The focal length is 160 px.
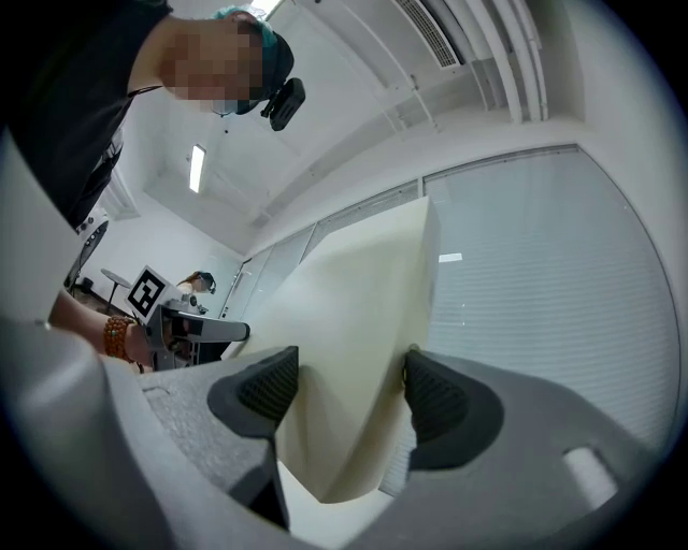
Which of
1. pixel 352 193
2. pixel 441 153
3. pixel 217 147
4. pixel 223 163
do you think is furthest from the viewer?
pixel 223 163

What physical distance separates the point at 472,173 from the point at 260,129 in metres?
2.698

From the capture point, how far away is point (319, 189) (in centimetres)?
236.1

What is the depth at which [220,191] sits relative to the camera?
304.4 cm

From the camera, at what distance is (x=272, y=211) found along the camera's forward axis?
11.513ft

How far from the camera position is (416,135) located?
1381mm

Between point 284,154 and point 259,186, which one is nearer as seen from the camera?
point 284,154

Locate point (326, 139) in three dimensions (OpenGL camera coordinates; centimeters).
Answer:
(-26.5, 179.3, -184.9)

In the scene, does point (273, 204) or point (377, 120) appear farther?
point (273, 204)

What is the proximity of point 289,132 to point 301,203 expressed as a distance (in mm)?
1120

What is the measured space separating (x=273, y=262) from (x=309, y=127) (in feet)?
6.269

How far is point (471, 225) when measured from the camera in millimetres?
642

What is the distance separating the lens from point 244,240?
3955mm

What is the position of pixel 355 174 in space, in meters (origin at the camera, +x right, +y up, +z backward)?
(0.113, 1.149, -1.772)

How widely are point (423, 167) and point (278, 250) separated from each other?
6.415 feet

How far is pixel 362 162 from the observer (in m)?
1.842

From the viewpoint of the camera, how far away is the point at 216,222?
3.464 metres

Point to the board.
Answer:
(349, 353)
